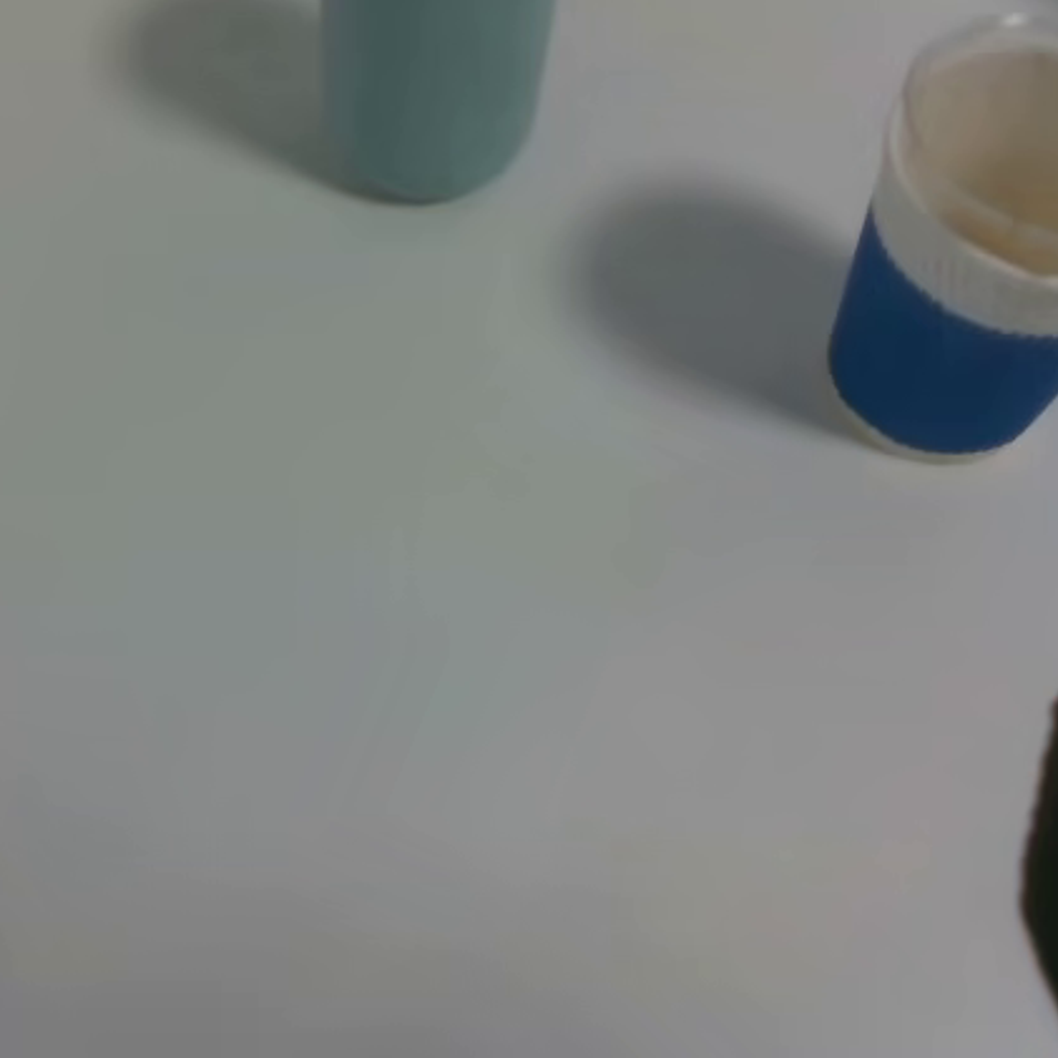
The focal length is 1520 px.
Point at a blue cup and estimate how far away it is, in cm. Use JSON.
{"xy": [966, 277], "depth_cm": 33.2}
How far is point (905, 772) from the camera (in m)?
0.35
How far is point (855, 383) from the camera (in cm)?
38.9
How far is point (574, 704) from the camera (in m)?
0.36
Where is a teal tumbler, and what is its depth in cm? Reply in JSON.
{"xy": [441, 31], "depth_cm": 38.4}
